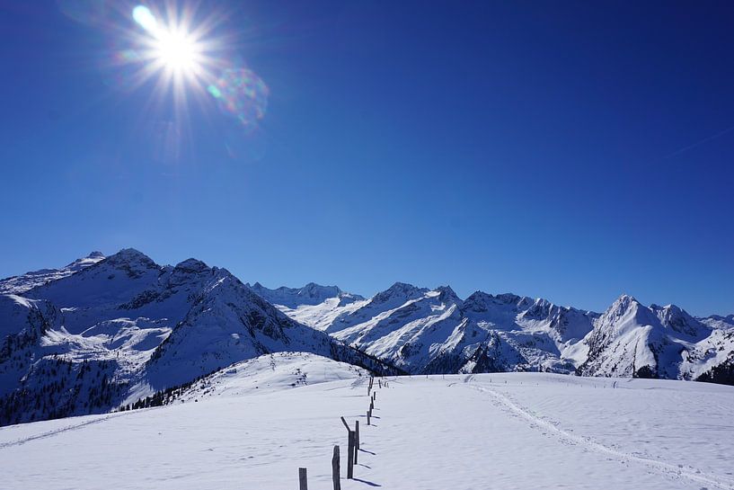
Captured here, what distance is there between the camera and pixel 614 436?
25.6 meters

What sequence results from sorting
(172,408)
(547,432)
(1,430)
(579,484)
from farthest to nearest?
1. (172,408)
2. (1,430)
3. (547,432)
4. (579,484)

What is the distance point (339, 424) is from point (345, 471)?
13.8 metres

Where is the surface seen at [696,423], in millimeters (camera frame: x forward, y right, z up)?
(30156, 25324, -13732)

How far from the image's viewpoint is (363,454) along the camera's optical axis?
2166 centimetres

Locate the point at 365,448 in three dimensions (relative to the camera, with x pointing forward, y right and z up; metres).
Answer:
(23.14, -0.11, -11.97)

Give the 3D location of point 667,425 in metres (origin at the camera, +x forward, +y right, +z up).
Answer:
(29.17, 22.29, -13.42)

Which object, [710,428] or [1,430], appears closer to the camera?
[710,428]

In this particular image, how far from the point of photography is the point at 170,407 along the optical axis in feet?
190

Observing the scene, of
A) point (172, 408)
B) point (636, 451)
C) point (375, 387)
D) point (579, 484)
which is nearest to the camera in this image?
point (579, 484)

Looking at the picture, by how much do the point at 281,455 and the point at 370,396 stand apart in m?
35.3

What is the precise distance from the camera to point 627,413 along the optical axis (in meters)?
34.9

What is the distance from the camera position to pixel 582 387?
211 feet

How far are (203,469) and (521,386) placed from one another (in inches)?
2253

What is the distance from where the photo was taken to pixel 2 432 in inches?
1617

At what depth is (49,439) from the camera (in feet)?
110

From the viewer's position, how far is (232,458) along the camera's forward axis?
21.7 m

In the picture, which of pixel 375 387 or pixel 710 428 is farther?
pixel 375 387

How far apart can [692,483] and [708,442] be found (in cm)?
1073

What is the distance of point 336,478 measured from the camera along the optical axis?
1371 centimetres

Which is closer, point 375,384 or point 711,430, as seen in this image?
point 711,430

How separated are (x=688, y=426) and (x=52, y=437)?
5182 cm

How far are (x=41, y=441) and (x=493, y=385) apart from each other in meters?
60.3
